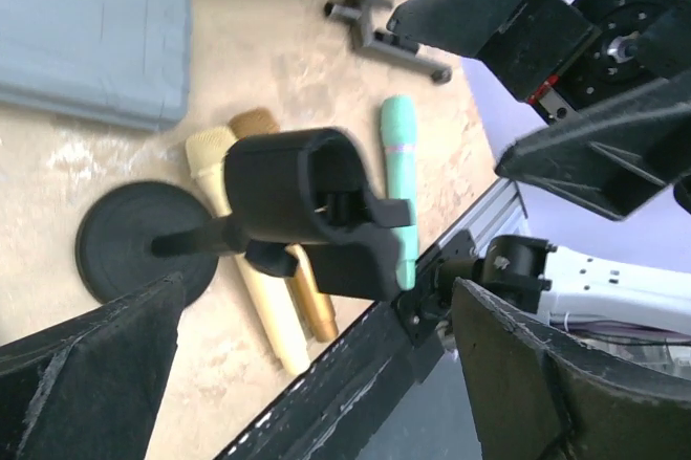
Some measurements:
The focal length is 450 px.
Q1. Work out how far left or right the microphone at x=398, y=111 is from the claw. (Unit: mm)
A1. My estimate is 78 millimetres to the right.

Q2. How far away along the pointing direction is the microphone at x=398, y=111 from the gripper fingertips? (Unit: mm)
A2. About 377 millimetres along the axis.

